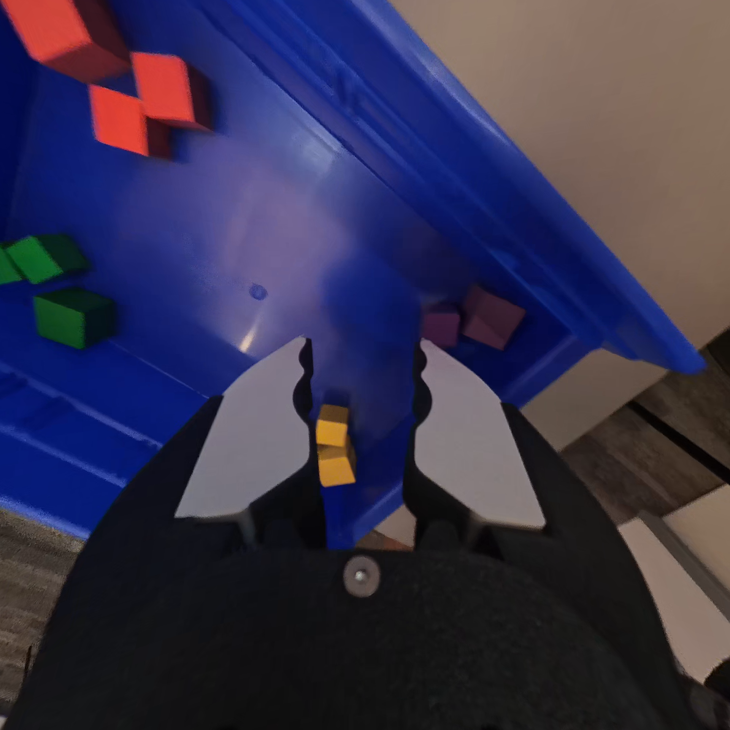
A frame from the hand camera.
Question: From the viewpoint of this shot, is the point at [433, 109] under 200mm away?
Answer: Yes

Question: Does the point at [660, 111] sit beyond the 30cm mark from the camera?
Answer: No

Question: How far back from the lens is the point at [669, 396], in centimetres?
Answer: Looking through the camera, the point at [669, 396] is about 107.5cm away.

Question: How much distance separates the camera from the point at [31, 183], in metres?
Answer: From the viewpoint of this photo, the point at [31, 183] is 0.163m away.

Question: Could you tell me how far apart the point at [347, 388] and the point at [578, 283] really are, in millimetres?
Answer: In the real scene, the point at [347, 388] and the point at [578, 283] are separated by 150mm, point to point.

